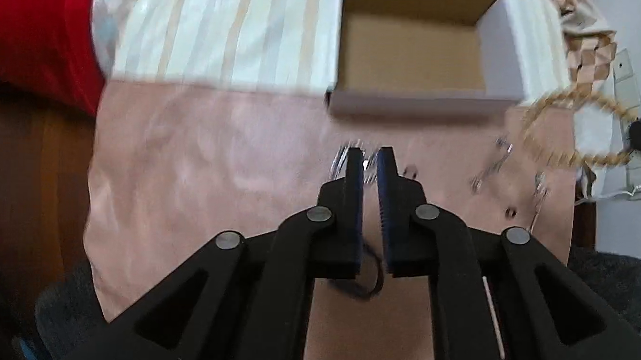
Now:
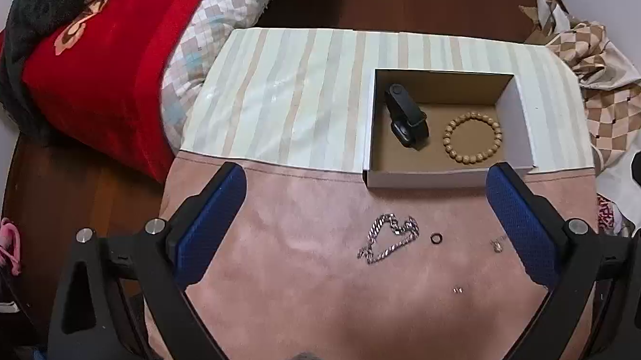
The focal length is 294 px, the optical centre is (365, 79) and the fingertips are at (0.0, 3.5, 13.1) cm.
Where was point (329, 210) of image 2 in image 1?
[282, 139]
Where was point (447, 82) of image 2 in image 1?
out of view
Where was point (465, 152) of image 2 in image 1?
[442, 74]
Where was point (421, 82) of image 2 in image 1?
out of view
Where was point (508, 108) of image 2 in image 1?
[492, 29]
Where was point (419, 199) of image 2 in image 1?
[389, 127]
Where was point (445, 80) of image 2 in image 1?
out of view
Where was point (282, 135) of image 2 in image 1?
[225, 47]
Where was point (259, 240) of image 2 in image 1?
[202, 179]
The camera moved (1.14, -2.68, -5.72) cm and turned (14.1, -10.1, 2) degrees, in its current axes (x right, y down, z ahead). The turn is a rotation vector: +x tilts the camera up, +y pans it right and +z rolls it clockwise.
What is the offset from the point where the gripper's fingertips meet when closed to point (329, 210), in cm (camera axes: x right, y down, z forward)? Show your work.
Match in image 1: (282, 139)
Lens distortion: small
Without the rotation = (282, 139) rotated by (-14.1, 10.1, -2) degrees = (335, 219)
Shift in y = 219 - 210 = 9 px, too small to triangulate
Depth by eye ≈ 30.3 cm
Right of the camera ≈ -4.0 cm
Down from the camera ≈ 14.6 cm
From the fingertips = (right, down, depth) - fingertips = (-4.0, 14.6, 30.3) - (0.0, 3.5, 13.1) = (-4.0, 11.1, 17.2) cm
Would the fingertips close on that exact spot? no
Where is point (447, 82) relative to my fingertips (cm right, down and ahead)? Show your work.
Match in image 1: out of view, so can't triangulate
Depth by eye ≈ 33.8 cm
Right of the camera ≈ 9.8 cm
Down from the camera ≈ 0.4 cm
From the fingertips = (right, down, depth) - fingertips = (9.8, 0.4, 33.8) - (0.0, 3.5, 13.1) = (9.8, -3.1, 20.7) cm
Would the fingertips close on that exact spot? no
